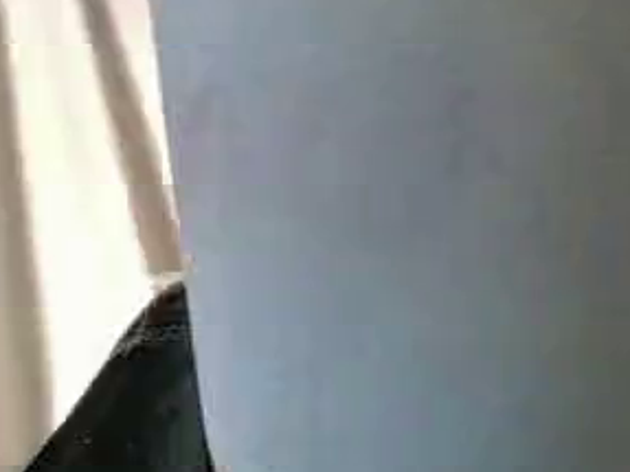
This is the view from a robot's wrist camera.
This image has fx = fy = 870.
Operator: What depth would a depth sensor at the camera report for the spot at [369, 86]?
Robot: 4.6 cm
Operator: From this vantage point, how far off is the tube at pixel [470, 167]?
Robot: 4.7 cm
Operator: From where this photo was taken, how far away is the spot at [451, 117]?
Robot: 4.6 cm
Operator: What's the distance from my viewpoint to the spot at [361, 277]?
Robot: 5.2 cm
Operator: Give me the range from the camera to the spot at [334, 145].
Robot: 4.9 cm
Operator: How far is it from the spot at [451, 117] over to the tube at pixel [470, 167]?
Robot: 0.3 cm
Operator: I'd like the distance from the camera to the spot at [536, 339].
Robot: 5.3 cm
